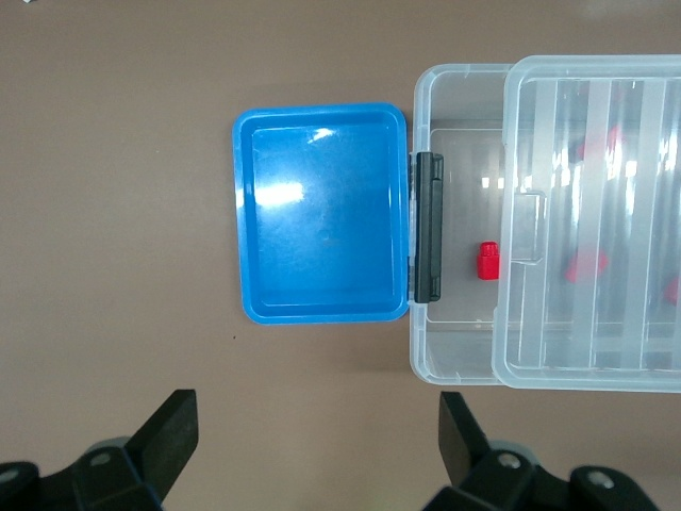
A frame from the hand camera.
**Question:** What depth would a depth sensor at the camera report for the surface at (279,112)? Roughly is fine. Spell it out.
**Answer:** sixty-two centimetres

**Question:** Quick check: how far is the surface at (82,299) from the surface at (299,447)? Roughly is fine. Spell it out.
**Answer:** forty-four centimetres

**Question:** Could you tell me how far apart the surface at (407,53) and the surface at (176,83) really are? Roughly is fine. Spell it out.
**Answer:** thirty-six centimetres

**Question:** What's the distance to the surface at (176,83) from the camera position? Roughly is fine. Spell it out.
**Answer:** sixty-four centimetres

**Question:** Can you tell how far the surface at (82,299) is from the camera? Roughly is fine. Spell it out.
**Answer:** sixty-eight centimetres

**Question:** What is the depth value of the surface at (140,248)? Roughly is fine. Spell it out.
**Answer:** sixty-seven centimetres

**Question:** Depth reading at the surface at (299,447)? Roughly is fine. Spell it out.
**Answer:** sixty-nine centimetres

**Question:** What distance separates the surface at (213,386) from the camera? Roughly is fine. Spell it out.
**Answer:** sixty-eight centimetres

